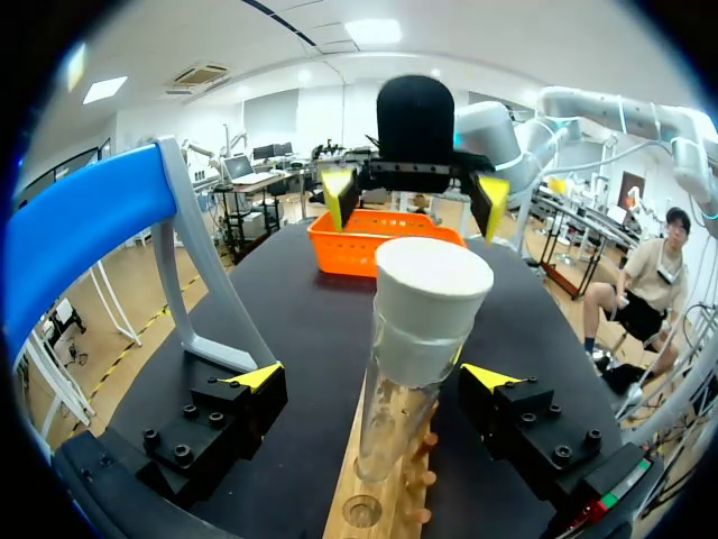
Between the point at <195, 318> and the point at <361, 174>, what's closest to the camera? the point at <361, 174>
Give me the depth of the point at <294, 140>. 4705 mm
Does the point at <347, 135> appear deeper in the image than the point at <245, 264>? Write 1 for yes and 0 for no. 1
Judging by depth only, is the point at <530, 277> nearer to the viewer than the point at <276, 138>? Write 1 for yes and 0 for no. 1
If I drew a straight line from the point at <294, 140> to the point at <361, 174>, how long would it be? 5811 mm
